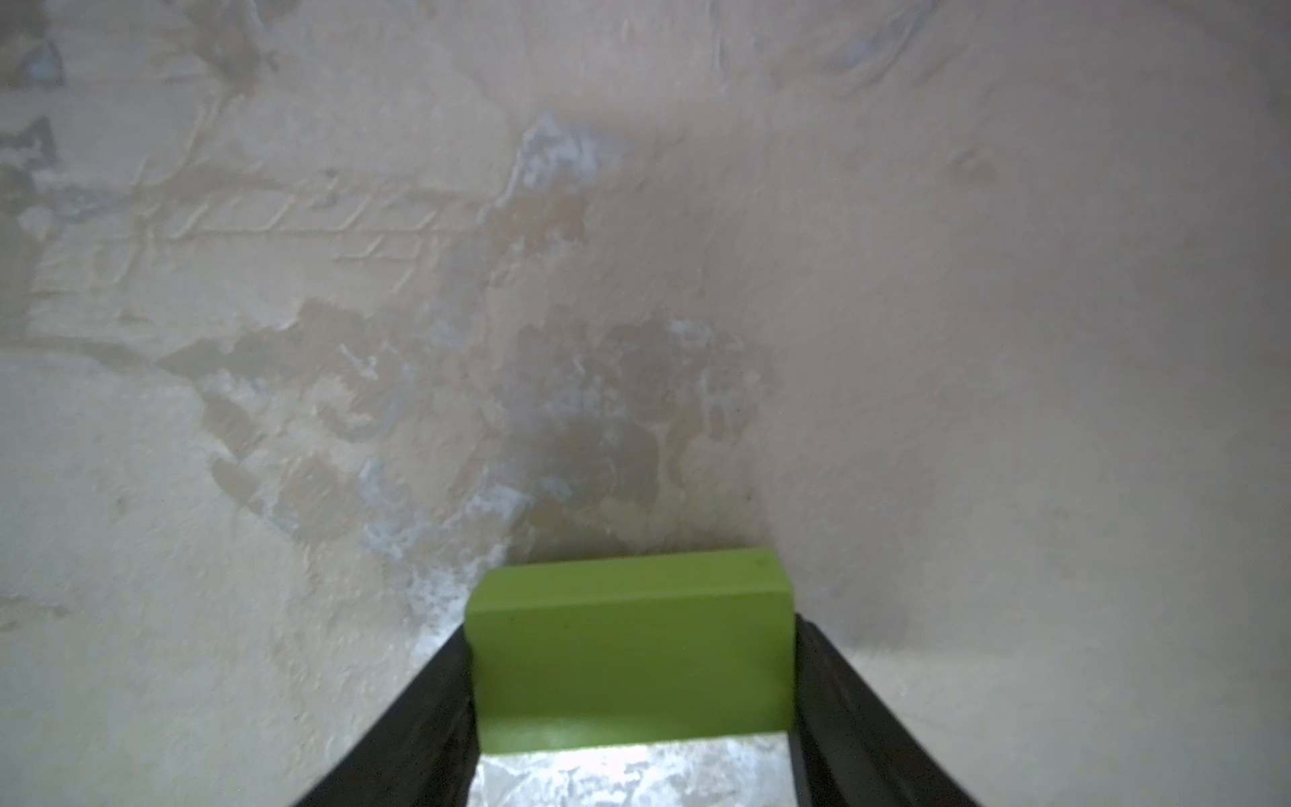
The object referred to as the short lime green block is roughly 6.0 centimeters long.
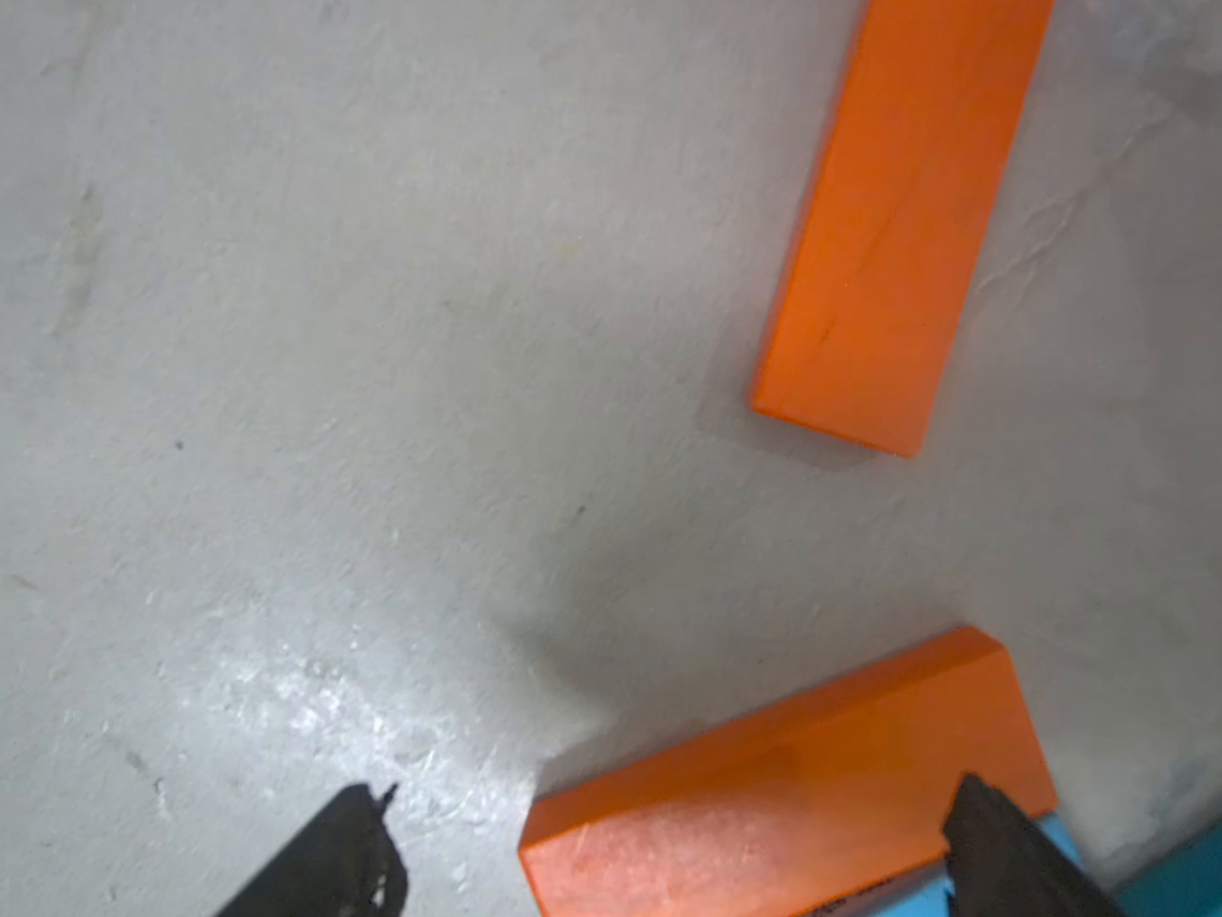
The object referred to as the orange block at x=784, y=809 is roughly 8.9 centimeters long.
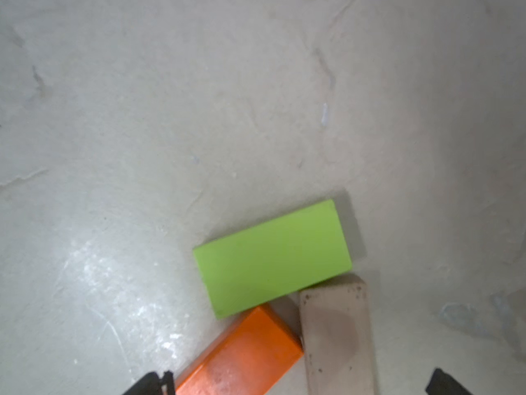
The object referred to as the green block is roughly 6.0 centimeters long.
